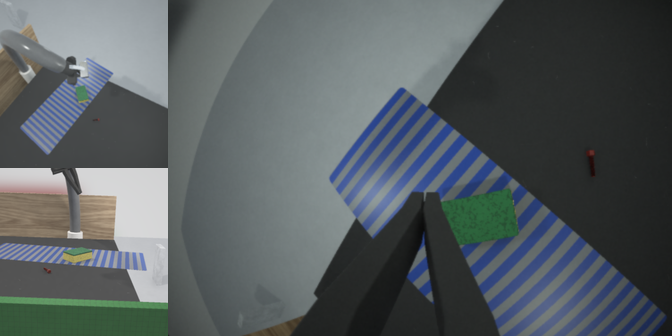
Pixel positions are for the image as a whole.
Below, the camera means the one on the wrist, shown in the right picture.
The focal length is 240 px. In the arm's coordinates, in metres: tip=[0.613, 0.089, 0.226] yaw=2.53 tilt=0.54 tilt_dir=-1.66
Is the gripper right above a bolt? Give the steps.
Bolt: at (591, 162)
Where the gripper would land: (486, 203)
Error right in the image: about 0.163 m
Error up in the image: about 0.055 m
Image right, in the arm's axes = (cos(yaw), sin(yaw)) = (cos(2.53), sin(2.53)) = (-0.819, 0.574)
Image up, in the arm's axes = (-sin(yaw), cos(yaw)) = (-0.574, -0.819)
Move = error right * image right + error up * image up = 0.163 * (-0.819, 0.574) + 0.055 * (-0.574, -0.819) = (-0.165, 0.049) m
New position = tip + move = (0.613, 0.089) + (-0.165, 0.049) = (0.448, 0.138) m
Distance to move = sqrt((-0.165)^2 + 0.049^2) = 0.172 m
Lined up (within 0.02 m)? 0.172 >= 0.02, so no
